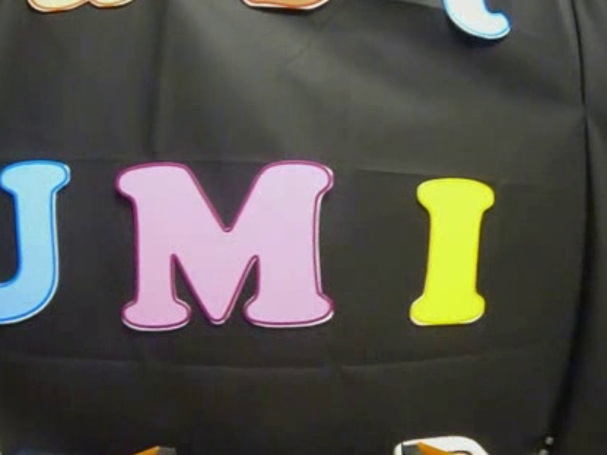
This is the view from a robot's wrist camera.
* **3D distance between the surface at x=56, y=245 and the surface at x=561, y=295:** 101.0cm
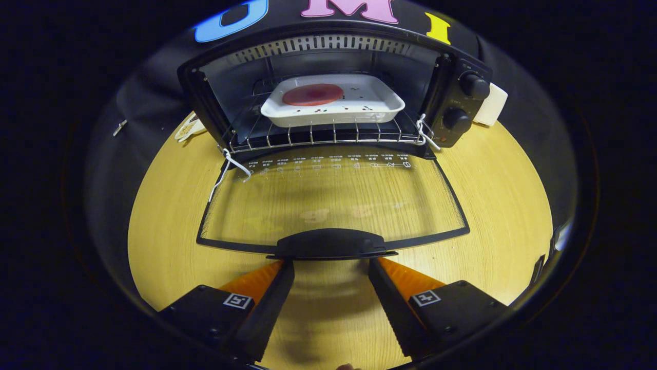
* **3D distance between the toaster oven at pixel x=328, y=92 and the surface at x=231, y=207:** 21.4cm
